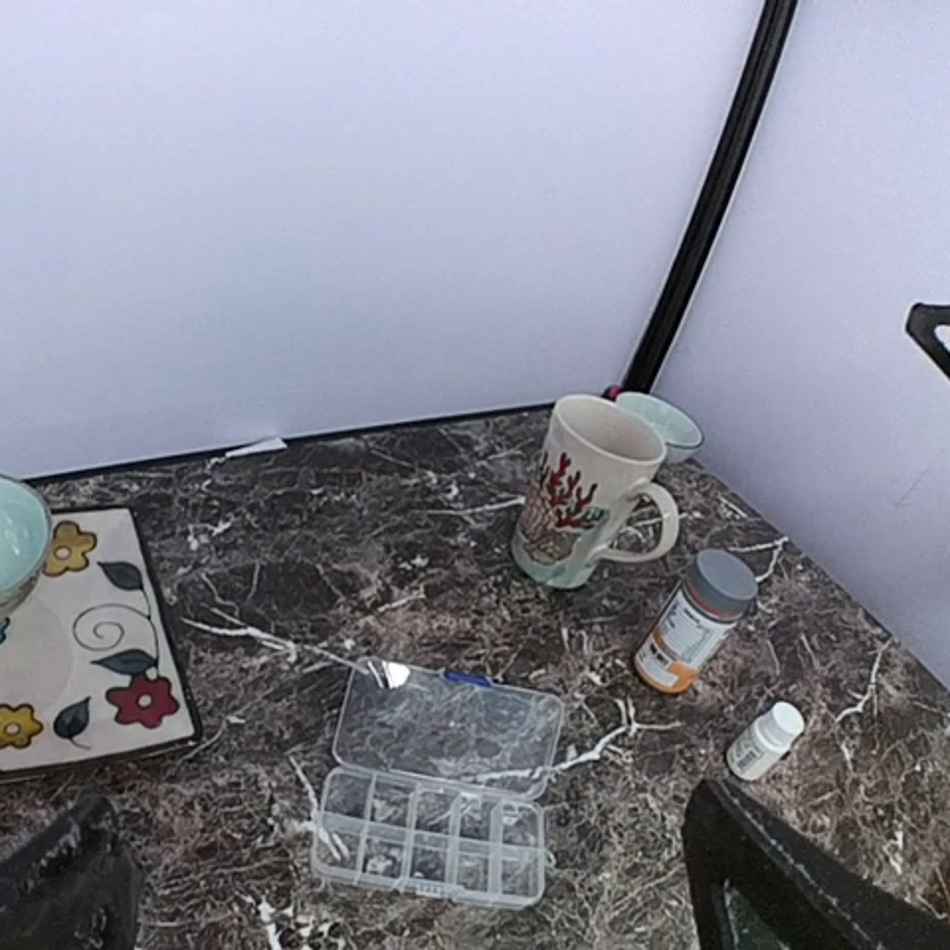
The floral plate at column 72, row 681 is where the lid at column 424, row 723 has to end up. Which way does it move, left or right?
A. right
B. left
B. left
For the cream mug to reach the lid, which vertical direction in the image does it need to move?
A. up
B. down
B. down
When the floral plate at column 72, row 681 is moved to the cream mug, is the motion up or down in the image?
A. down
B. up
B. up
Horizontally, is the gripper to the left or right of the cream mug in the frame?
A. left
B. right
A. left
